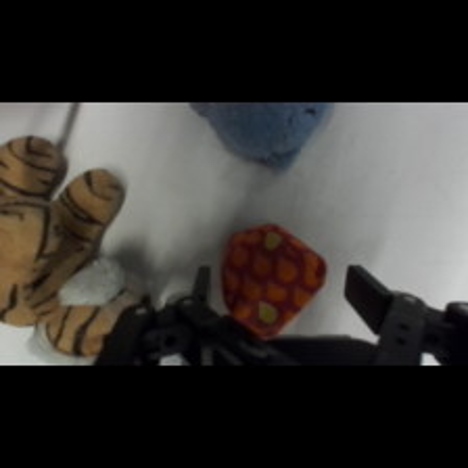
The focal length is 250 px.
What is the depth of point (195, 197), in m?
0.178
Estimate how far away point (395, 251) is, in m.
0.205
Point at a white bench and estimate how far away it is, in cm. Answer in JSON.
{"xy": [398, 199], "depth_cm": 20.0}
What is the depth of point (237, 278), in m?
0.145
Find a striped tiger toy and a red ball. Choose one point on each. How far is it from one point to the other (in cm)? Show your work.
Striped tiger toy: at (57, 245), depth: about 12.1 cm
Red ball: at (272, 281), depth: about 13.8 cm
Gap across the image: about 10.8 cm
Depth gap = 13.8 - 12.1 = 1.7 cm
Total distance = sqrt(gap across the image^2 + depth gap^2) = sqrt(10.8^2 + 1.7^2) = 10.9 cm
